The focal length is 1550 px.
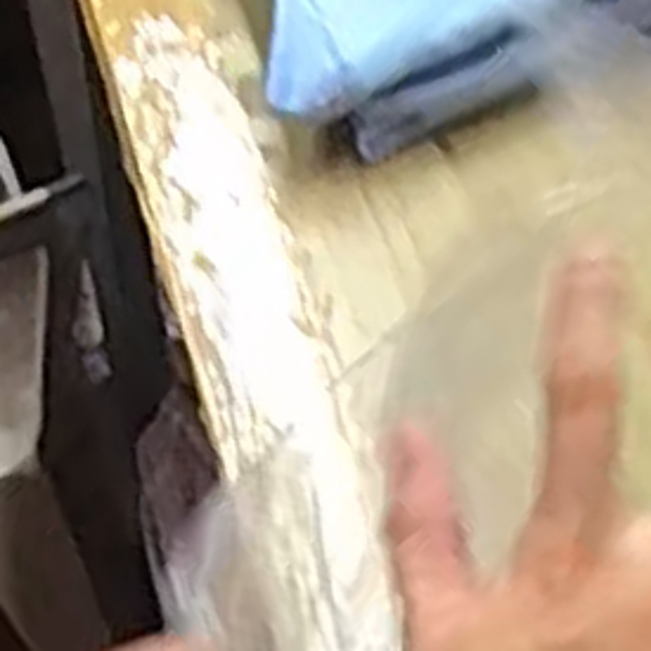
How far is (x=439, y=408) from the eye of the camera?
52.7 centimetres

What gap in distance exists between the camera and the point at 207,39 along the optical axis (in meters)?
0.612

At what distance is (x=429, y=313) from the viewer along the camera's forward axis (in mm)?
547

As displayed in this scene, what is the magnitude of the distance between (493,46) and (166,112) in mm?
130

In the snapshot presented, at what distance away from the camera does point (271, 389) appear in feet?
1.754

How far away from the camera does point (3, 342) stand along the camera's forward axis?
1.103 metres

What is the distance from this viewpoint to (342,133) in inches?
22.78

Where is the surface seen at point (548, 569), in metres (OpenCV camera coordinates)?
(0.045, 0.049, 0.318)

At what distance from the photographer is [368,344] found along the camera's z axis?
0.547 meters

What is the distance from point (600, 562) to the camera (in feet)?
1.039

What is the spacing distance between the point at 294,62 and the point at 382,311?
9.5 cm

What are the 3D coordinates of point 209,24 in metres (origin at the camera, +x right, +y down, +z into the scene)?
(-0.047, -0.121, 0.616)

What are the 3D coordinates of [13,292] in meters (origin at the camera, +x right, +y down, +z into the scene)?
(-0.221, -0.025, 1.112)

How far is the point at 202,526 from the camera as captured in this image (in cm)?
50.1
